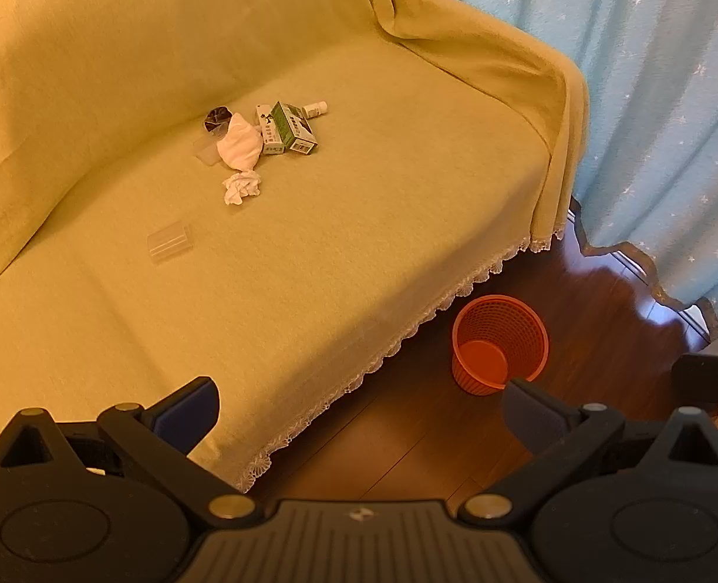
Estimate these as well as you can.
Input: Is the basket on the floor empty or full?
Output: Empty
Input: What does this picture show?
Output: A robot gripper faces a sofa with a yellow cover holding a few small boxes, tissues and other items, with a red basket on the dark wooden floor and a blue curtain nearby.
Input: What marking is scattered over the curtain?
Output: Small white stars
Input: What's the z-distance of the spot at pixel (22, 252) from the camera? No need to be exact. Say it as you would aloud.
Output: seventy centimetres
